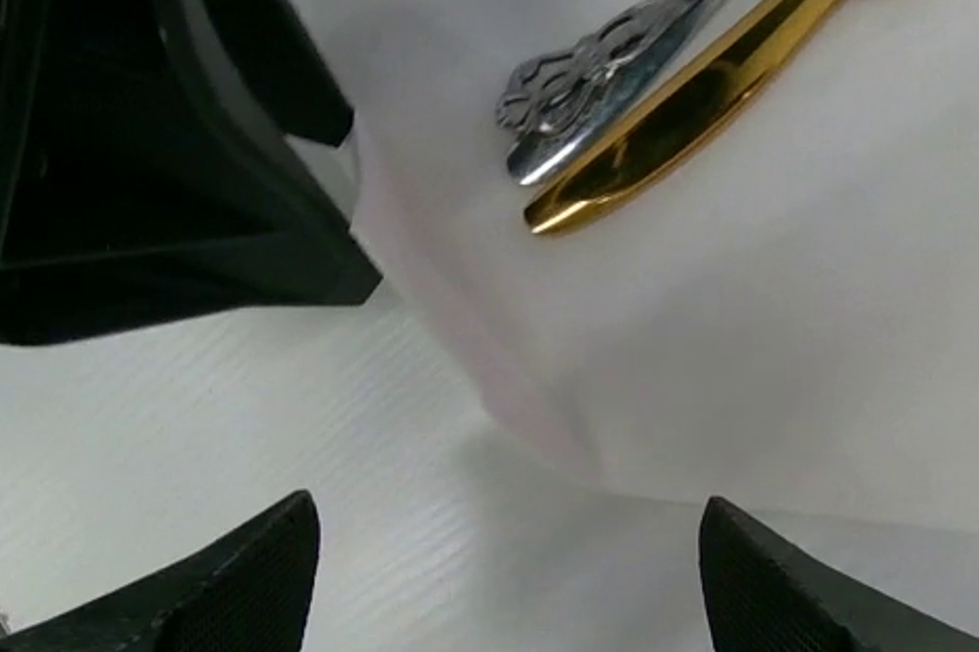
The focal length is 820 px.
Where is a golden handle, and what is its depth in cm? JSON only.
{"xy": [701, 99], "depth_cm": 20.0}
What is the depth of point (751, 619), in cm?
11.8
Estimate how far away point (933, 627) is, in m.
0.09
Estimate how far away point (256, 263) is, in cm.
16.9
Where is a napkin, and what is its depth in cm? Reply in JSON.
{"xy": [837, 323], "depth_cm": 19.7}
